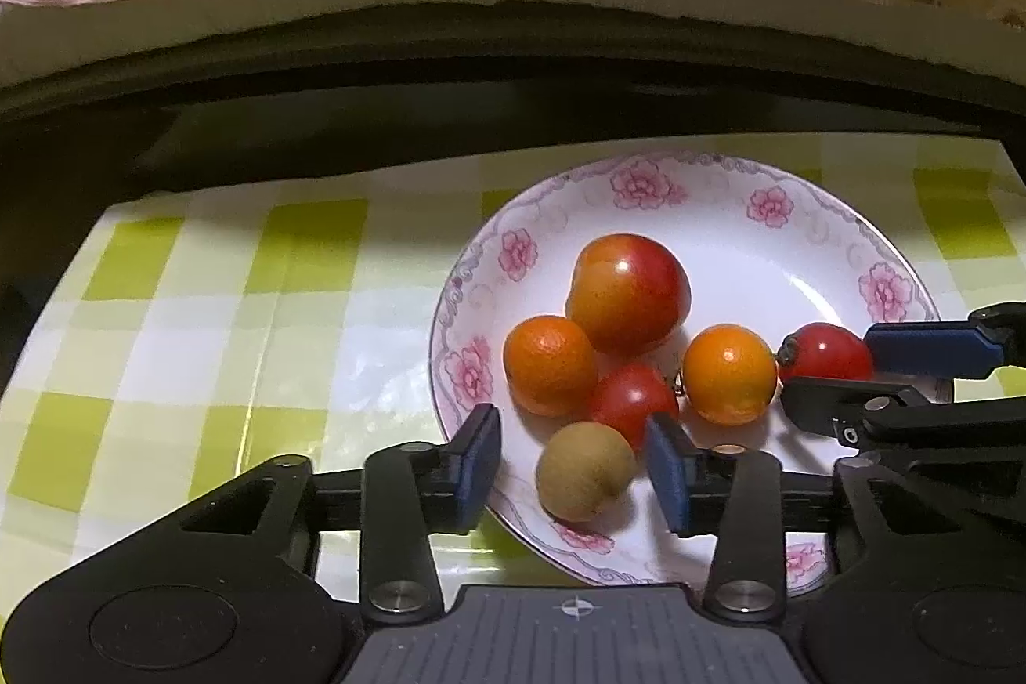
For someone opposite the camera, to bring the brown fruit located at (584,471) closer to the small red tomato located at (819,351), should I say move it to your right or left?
left
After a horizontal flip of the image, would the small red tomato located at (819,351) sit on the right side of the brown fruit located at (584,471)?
no
